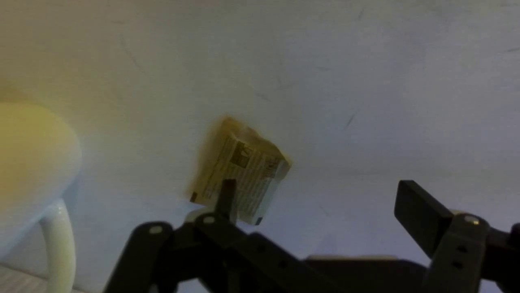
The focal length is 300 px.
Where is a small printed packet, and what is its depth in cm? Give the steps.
Position in the image: (256, 175)
Edges: (206, 157), (275, 189)
Size in the image = sqrt((275 - 206)**2 + (189 - 157)**2) = 76 px
Physical size ~ 4.9 cm
Depth = focal length * physical size / size in the image = 300 * 4.9 / 76 = 19.3 cm
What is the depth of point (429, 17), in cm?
16.9
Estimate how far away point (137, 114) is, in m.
0.182
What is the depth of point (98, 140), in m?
0.186
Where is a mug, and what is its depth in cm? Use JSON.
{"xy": [32, 171], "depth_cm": 14.6}
